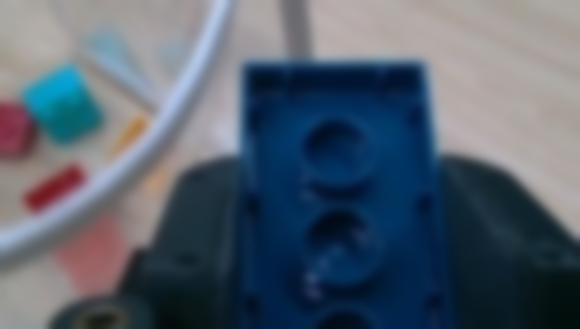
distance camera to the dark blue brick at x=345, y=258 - 0.094 meters.
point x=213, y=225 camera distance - 0.080 meters.
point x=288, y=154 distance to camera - 0.107 meters.
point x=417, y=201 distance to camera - 0.099 meters.
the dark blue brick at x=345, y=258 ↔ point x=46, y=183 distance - 0.260 meters.
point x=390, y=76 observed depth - 0.112 meters.
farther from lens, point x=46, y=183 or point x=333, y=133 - Point x=46, y=183.
